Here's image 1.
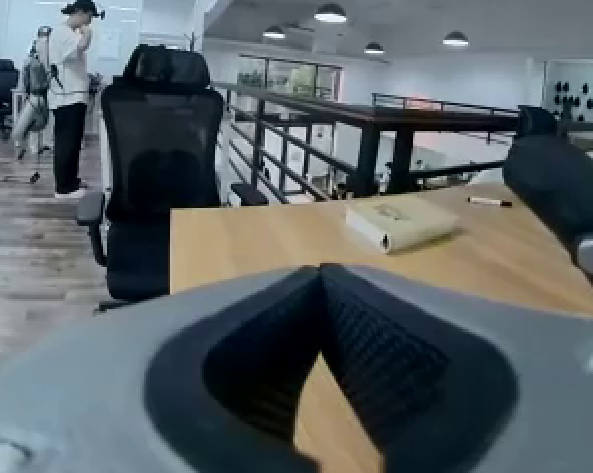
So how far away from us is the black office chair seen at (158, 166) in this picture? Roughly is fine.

1.2 m.

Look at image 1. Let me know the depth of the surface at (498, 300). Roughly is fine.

0.5 m.

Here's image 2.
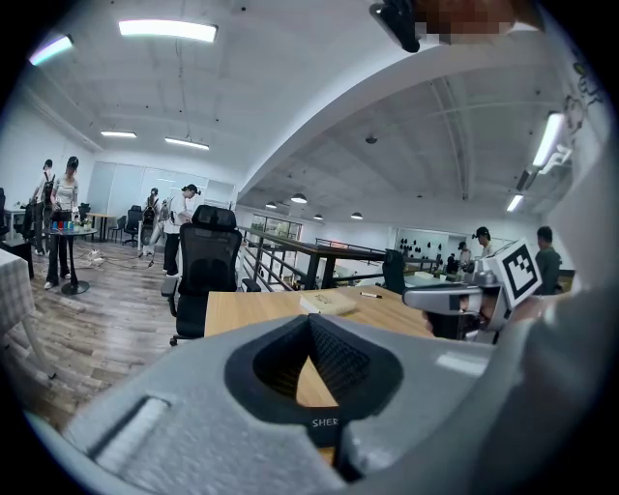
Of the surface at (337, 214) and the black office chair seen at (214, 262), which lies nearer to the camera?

The black office chair seen at (214, 262).

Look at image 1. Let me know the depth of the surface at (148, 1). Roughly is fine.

3.6 m.

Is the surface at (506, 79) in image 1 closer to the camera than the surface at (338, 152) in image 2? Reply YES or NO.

NO.

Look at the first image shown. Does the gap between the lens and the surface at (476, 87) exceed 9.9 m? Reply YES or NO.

NO.

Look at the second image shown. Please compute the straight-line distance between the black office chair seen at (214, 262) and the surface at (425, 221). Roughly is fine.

6.9 m.

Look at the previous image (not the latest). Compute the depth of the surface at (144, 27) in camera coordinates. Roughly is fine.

3.8 m.

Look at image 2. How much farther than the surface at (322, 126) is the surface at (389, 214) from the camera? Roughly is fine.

4.7 m.

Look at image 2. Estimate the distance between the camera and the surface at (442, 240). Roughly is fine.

4.9 m.

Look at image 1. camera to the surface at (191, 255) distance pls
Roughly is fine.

0.6 m.

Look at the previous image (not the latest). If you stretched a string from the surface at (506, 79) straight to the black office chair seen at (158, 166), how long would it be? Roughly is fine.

6.8 m.

